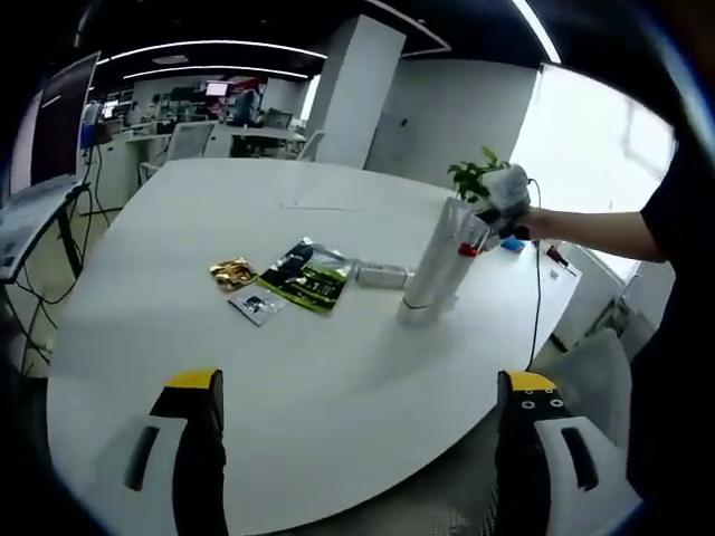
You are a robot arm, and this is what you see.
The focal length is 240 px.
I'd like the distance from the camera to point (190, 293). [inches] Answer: 10.1 in
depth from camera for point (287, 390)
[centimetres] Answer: 20.4 cm
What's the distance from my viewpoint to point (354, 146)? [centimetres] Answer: 285.4 cm
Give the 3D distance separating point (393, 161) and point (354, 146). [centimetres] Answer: 82.6 cm
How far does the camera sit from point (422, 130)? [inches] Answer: 113.2 in
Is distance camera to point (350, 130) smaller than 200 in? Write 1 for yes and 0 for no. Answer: 1
